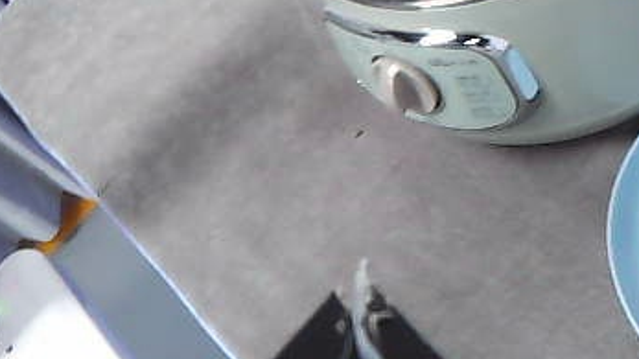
Question: Judging by the image, how wide do you think the round knob at column 402, row 83 is?
Answer: 1.5 in

Question: What is the depth value of the round knob at column 402, row 83?
Answer: That's 16.1 in.

